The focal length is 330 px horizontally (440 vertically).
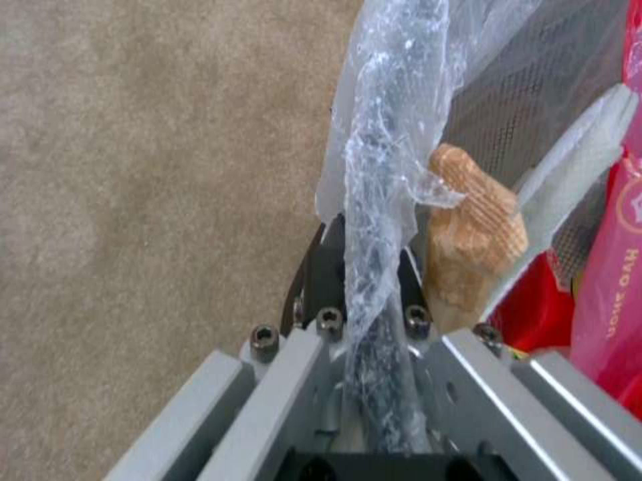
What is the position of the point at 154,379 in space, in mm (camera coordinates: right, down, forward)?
(-172, 106, 334)

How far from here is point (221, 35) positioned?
0.495 metres

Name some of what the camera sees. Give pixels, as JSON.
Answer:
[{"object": "crinkly whitish plastic bag", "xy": [388, 168]}]

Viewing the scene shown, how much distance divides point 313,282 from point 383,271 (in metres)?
0.028

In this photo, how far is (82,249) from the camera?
35.3 cm

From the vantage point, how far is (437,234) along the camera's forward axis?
0.475 ft

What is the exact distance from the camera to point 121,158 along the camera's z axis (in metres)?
0.395

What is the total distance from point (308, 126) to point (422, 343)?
0.421m

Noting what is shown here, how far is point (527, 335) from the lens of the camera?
0.230m

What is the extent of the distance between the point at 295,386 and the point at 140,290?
34.2cm

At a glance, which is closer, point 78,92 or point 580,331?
point 580,331

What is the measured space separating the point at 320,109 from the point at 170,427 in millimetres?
477

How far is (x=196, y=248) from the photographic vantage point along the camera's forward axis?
38.8 cm

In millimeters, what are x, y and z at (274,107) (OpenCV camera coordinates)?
(-67, -150, 481)

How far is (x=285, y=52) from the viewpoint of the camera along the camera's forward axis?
1.706 feet

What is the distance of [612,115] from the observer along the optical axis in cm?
14.6

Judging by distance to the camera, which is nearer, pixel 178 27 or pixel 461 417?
pixel 461 417
